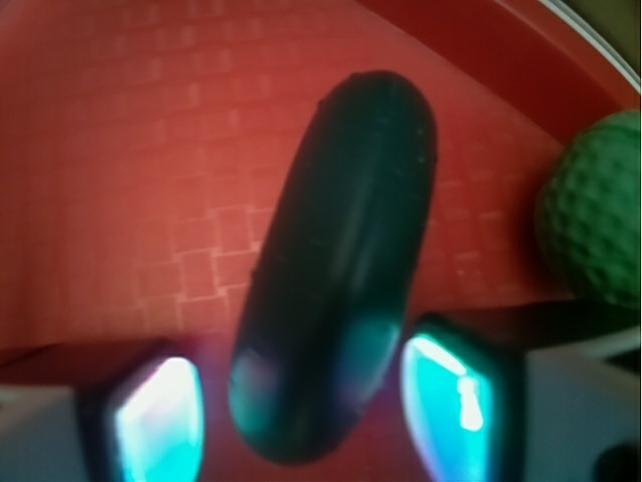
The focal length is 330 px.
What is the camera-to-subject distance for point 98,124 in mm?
90
